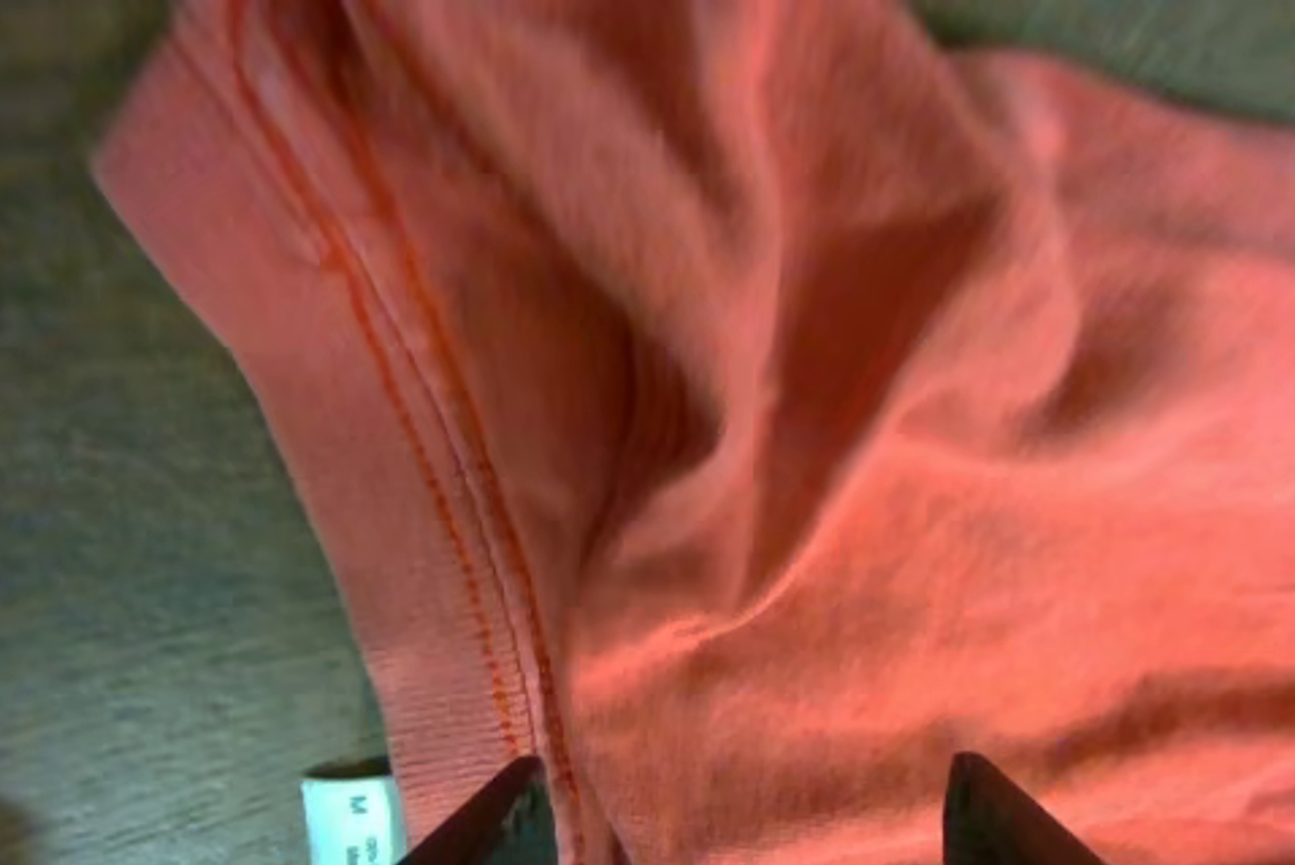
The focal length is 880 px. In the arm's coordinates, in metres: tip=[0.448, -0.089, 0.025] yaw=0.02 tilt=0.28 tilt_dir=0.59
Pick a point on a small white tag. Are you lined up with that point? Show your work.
Small white tag: at (353, 809)
Going straight down, the gripper lands at: (705, 686)
Offset right in the image ≈ -0.047 m
Offset up in the image ≈ -0.016 m
Image right, in the arm's axes = (cos(yaw), sin(yaw)) = (cos(0.02), sin(0.02)) = (1.000, 0.020)
Image up, in the arm's axes = (-sin(yaw), cos(yaw)) = (-0.020, 1.000)
Move = offset right × image right + offset up × image up = -0.047 × (1.000, 0.020) + (-0.016) × (-0.020, 1.000) = (-0.047, -0.017) m
Target = tip + move = (0.448, -0.089) + (-0.047, -0.017) = (0.401, -0.106) m
Distance to move = √((-0.047)² + (-0.017)²) = 0.050 m
Lined up (within 0.02 m)? 0.050 ≥ 0.02, so no
